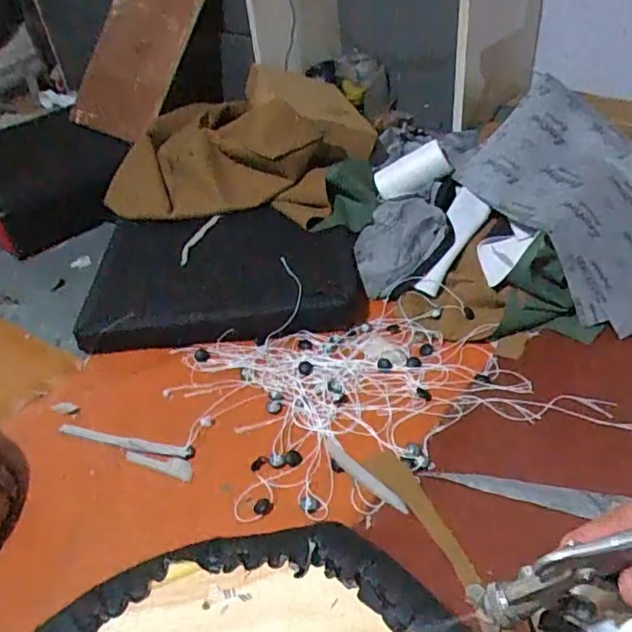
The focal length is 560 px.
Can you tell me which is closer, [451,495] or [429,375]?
[451,495]

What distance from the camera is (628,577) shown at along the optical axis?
286 mm

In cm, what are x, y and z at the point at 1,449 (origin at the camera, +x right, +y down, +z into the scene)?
(-38.3, 16.2, 68.2)

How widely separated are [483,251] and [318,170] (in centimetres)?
32.4

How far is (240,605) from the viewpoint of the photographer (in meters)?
0.447

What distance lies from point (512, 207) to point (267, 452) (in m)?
0.521

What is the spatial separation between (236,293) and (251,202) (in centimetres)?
23.3

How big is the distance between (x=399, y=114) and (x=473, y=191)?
1.757 feet

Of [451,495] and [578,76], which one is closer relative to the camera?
[451,495]

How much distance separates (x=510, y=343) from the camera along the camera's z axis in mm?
779

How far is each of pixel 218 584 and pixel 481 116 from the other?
100.3 cm

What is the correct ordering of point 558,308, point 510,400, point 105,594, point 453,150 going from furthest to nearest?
point 453,150 > point 558,308 > point 510,400 > point 105,594

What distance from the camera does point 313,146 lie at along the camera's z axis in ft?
3.154

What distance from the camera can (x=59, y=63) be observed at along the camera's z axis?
1.753 metres

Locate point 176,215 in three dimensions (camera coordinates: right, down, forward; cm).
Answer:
(-25.3, -18.2, 102.2)

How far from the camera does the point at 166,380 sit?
31.02 inches

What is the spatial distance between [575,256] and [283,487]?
50.5cm

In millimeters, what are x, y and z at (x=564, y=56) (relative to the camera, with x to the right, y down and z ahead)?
(474, -495, 1071)

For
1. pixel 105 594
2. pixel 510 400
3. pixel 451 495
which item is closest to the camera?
pixel 105 594

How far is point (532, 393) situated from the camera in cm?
71.3

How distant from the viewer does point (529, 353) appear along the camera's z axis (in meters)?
0.772

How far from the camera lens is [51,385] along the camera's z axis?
79.8cm

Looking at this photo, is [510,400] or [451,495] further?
[510,400]
